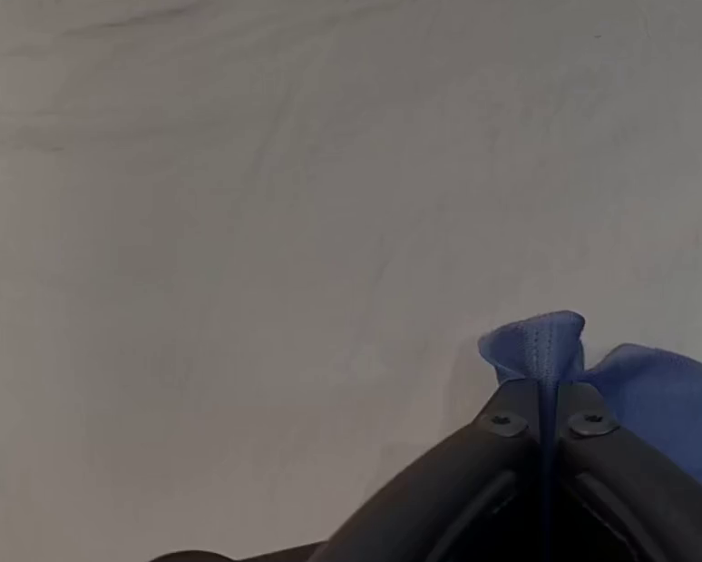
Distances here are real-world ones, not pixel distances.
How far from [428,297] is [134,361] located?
125 mm

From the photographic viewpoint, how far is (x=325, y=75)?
28.3 cm

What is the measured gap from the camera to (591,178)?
0.192 m

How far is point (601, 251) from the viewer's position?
17.4 cm

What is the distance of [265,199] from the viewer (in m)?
0.240

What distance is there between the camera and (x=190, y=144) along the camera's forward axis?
0.281m

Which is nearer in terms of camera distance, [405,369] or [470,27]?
[405,369]

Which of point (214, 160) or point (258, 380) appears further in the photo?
point (214, 160)

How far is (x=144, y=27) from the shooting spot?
15.78 inches

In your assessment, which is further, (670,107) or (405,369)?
(670,107)

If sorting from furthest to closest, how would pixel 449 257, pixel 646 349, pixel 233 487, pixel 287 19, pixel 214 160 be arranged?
pixel 287 19, pixel 214 160, pixel 449 257, pixel 233 487, pixel 646 349

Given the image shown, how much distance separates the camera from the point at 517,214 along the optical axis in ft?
0.638

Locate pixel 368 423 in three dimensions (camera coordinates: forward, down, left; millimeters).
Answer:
(170, 46, -4)

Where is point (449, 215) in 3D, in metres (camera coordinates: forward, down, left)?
(0.204, -0.026, -0.039)

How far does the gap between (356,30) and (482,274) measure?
20.1cm

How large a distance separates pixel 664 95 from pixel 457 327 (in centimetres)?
15.6

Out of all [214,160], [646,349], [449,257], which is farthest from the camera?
[214,160]

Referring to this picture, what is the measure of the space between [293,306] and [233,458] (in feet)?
0.200

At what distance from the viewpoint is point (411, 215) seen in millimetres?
210

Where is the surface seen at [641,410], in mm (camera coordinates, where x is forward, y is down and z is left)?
(139, 44, -84)

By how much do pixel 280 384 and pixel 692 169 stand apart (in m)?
0.185

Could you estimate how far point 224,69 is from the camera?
31.7cm

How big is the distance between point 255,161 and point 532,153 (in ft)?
0.446
